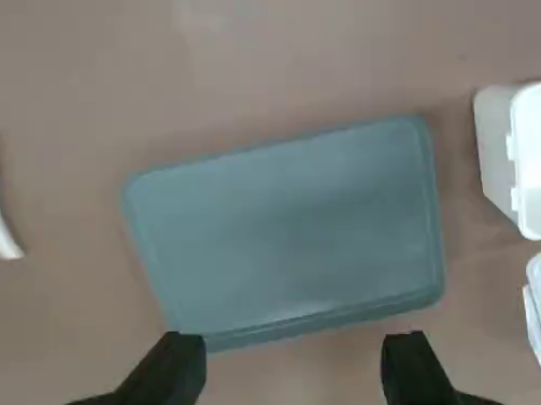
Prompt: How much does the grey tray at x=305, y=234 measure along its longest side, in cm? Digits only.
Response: 35.3

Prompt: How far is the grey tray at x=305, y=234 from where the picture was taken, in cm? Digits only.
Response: 49.4

